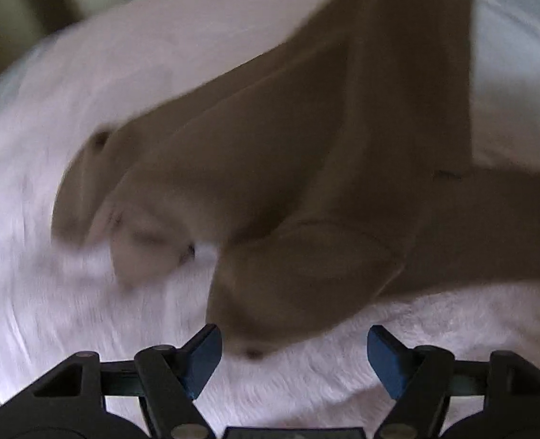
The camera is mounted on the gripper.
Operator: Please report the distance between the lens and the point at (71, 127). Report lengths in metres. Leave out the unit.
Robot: 0.462
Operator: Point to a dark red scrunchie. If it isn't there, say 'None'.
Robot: None
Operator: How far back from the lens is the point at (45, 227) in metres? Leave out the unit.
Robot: 0.340
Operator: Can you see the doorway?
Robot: no
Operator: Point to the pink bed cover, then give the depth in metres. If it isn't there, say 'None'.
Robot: (63, 323), 0.242 m
